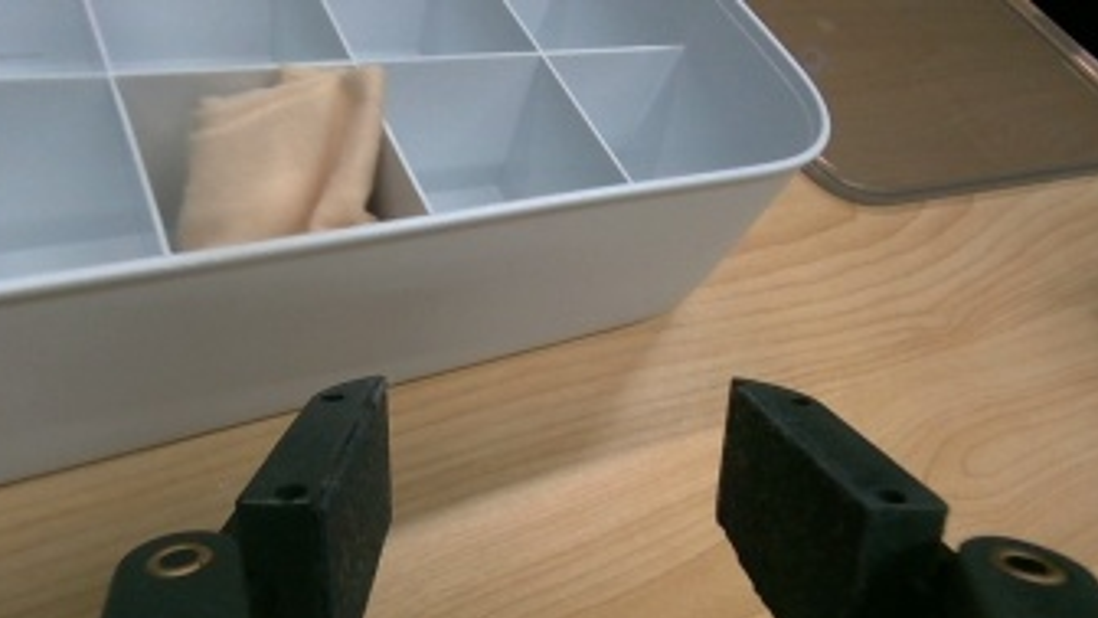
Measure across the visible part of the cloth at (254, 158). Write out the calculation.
Real span ≈ 4.6 cm
Edges: (187, 158), (377, 158)
Apparent span = 377 - 187 = 190 px
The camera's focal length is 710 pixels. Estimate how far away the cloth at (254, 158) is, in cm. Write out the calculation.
Distance = focal length · real span / apparent span = 710 · 4.6 / 190 = 17.2 cm
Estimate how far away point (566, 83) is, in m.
0.234
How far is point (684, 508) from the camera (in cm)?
21.6
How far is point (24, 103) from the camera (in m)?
0.165
